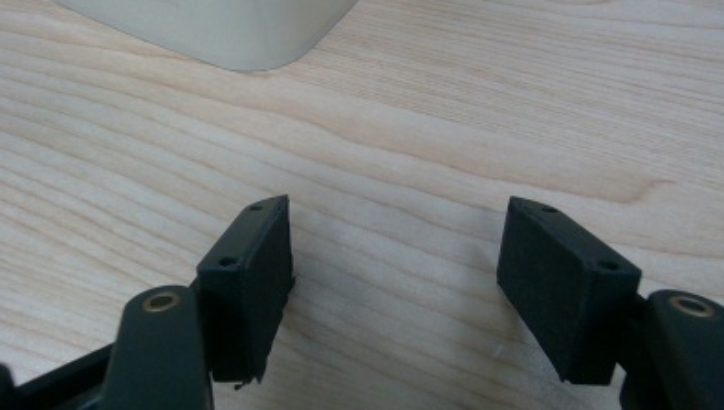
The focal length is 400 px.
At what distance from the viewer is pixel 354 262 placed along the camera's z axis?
111mm

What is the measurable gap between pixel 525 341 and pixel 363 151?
0.073 m

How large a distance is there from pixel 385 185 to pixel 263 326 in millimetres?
64

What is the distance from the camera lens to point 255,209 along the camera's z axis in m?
0.087

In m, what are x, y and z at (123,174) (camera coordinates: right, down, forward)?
(-0.077, -0.010, 0.127)

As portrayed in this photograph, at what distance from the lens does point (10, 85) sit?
0.147 metres

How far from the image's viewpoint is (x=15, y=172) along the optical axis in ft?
0.417

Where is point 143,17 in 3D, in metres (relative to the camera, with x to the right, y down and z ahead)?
(-0.081, -0.070, 0.146)

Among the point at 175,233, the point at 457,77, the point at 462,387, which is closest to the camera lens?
the point at 462,387

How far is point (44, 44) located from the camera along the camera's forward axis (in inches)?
6.25

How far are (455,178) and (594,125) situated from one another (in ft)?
0.179

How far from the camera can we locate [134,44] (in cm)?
15.8

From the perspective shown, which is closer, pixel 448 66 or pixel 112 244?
pixel 112 244

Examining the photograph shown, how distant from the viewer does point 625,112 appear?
0.456 ft

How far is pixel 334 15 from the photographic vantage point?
0.522 feet

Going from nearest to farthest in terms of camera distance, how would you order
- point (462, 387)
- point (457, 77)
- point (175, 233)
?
point (462, 387) → point (175, 233) → point (457, 77)

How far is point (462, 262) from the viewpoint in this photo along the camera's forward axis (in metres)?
0.111

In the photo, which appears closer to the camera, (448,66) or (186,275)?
(186,275)

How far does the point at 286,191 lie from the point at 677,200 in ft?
0.390

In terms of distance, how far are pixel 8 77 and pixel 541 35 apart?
0.207m

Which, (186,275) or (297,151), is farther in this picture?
(297,151)

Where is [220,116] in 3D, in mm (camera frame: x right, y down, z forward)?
(-49, -31, 139)

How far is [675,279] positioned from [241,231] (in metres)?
0.115
